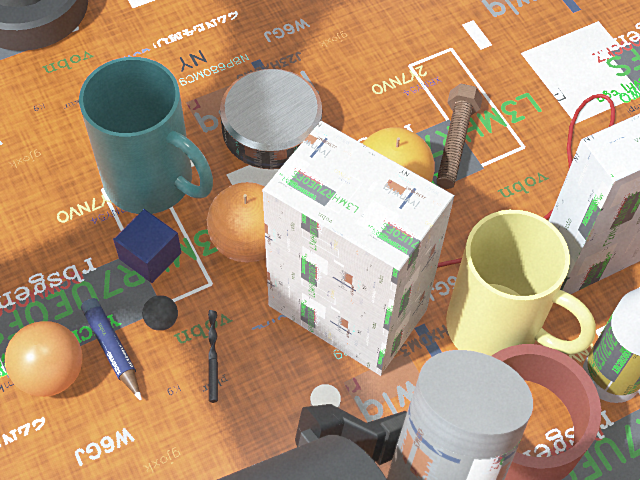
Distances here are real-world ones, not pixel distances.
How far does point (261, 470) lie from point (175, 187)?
1.438ft

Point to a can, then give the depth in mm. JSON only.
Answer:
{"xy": [268, 116], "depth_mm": 867}

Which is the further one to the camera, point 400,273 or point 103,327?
point 103,327

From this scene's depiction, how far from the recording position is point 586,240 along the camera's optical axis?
74.3 cm

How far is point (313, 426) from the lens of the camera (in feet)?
1.631

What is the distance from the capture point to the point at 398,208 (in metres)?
0.667

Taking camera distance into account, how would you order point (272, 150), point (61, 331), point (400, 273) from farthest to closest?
point (272, 150)
point (61, 331)
point (400, 273)

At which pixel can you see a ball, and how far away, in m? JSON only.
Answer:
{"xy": [43, 358], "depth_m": 0.738}

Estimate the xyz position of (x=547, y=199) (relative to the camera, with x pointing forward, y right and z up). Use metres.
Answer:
(0.873, 0.189, 0.034)

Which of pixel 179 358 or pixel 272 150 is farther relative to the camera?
pixel 272 150

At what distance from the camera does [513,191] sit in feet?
2.875

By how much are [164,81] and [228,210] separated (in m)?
0.112

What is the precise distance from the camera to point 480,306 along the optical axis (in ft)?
2.395

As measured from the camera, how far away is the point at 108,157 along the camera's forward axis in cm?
79.5

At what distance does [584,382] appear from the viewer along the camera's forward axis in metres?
0.740

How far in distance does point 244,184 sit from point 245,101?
0.095 metres

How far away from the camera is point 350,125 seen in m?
0.907

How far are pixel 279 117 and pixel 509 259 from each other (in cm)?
22.4

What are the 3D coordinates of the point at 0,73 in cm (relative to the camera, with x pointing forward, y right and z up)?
(92.8, -28.2, 14.7)
